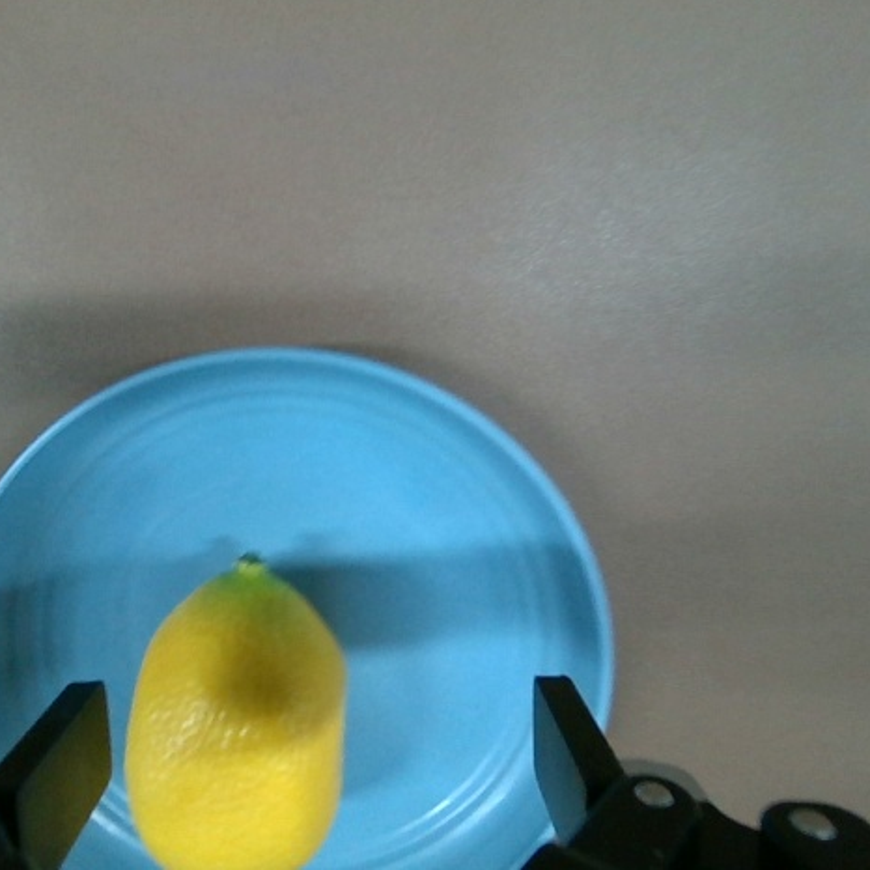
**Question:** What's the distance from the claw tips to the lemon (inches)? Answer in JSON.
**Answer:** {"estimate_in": 1.0}

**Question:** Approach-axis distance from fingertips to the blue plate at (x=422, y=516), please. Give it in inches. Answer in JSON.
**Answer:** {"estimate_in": 2.5}

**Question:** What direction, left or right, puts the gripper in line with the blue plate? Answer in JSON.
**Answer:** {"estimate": "right"}

